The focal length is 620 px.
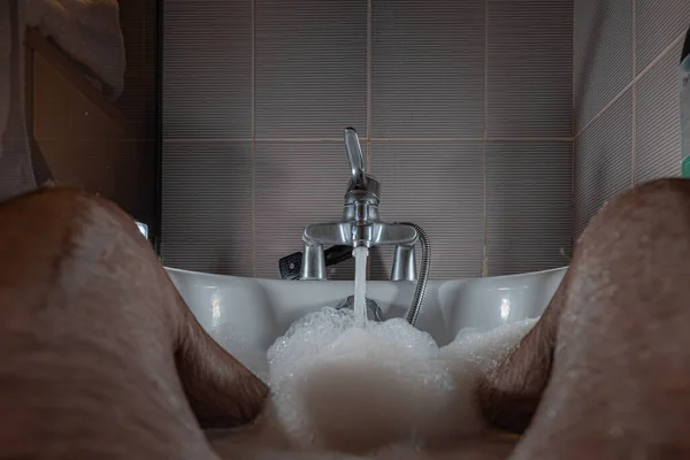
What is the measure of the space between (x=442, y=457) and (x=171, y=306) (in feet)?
0.72

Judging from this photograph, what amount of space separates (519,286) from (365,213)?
0.88ft

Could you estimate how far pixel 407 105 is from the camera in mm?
1243

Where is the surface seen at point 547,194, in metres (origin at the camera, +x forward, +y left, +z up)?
(1.23, -0.40, 0.07)

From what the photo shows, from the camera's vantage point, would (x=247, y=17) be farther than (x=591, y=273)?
Yes

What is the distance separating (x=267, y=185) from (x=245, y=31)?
321 millimetres

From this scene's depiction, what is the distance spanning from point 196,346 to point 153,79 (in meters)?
0.96

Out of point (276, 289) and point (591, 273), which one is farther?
point (276, 289)

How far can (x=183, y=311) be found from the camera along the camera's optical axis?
1.27 feet

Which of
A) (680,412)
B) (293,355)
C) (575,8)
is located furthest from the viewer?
(575,8)

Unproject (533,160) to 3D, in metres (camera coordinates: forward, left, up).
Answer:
(1.24, -0.38, 0.14)

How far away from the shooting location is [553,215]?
1.23 metres

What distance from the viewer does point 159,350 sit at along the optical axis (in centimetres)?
31

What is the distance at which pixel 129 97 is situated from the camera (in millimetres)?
1134

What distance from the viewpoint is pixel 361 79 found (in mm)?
1244

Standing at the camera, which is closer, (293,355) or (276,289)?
(293,355)

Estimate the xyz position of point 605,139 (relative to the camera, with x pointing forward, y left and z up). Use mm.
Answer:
(1057, -446, 155)

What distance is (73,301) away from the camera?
0.92ft

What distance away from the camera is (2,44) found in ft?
2.46

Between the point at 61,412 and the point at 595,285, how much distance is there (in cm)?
25

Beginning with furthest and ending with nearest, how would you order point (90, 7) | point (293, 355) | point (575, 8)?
point (575, 8), point (90, 7), point (293, 355)

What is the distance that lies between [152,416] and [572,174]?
1.13 meters

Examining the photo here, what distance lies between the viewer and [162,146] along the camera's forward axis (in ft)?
4.15
